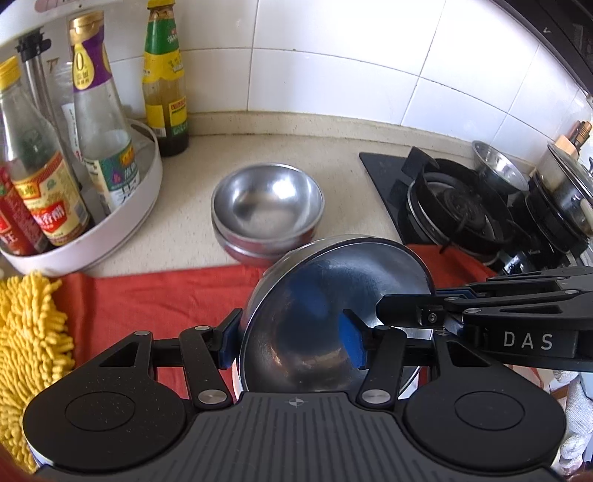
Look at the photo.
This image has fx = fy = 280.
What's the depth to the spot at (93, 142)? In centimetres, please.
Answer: Around 20.7 cm.
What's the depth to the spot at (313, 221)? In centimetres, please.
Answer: Around 28.0 cm.
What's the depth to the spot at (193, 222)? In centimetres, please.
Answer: Around 34.2 cm.
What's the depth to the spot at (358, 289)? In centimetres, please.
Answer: Around 15.0 cm.
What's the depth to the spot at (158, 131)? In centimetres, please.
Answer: Around 37.0 cm.
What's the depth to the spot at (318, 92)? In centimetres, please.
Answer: Around 45.4 cm.
